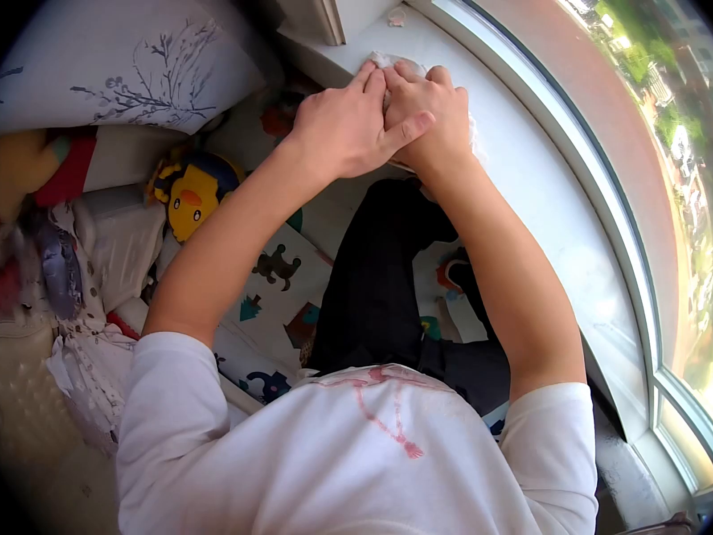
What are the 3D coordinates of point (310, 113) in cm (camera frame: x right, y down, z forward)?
(-4.1, -13.6, 21.2)

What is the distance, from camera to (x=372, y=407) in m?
0.238

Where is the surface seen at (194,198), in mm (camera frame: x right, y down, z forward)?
(-503, -213, 721)

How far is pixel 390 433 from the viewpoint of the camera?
21.4cm

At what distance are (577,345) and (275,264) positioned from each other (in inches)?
37.56

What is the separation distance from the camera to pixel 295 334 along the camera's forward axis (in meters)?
1.079

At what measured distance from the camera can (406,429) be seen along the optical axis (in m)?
0.220

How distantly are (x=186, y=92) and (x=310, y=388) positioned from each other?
37.6 cm

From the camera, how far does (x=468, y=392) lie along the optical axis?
1.512 feet

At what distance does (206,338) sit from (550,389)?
0.322 meters

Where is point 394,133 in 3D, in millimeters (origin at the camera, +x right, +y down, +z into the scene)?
(32, -117, 216)

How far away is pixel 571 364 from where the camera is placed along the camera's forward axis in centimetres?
19.0

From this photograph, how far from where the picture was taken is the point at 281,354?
1128 mm

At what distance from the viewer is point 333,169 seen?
0.729 feet

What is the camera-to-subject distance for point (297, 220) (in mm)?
939
